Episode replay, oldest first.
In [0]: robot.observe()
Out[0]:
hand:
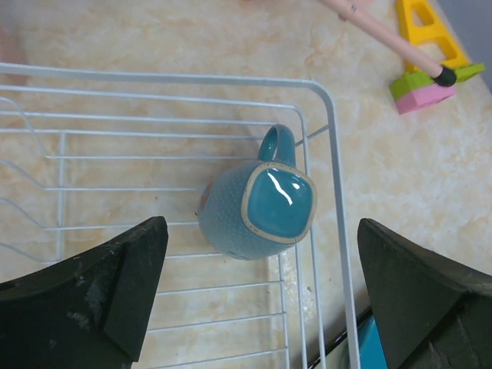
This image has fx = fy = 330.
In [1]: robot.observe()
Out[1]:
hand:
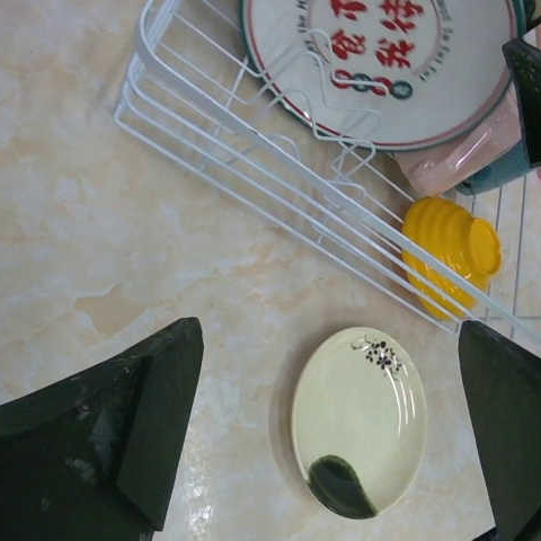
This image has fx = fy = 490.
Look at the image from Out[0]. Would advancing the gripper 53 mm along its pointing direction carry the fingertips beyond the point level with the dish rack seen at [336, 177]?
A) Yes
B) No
B)

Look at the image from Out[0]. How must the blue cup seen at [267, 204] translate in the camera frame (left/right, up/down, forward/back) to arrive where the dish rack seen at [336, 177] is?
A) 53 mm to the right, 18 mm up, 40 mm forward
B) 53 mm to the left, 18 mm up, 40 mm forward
A)

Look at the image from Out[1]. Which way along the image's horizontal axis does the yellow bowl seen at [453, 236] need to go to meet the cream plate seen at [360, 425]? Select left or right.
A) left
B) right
A)

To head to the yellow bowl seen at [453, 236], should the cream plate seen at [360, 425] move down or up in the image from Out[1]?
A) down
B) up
B)

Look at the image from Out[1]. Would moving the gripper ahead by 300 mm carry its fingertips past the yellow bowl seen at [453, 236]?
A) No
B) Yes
B)

